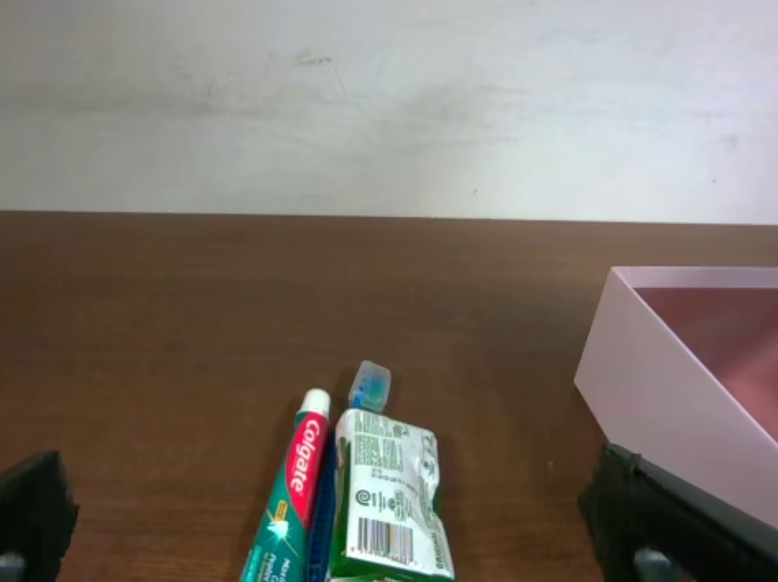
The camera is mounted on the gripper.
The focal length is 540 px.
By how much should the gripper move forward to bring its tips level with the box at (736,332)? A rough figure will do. 9 inches
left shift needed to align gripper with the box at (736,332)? no
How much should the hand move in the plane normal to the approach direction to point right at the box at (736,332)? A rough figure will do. 11 inches right and 4 inches down
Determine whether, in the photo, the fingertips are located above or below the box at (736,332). below
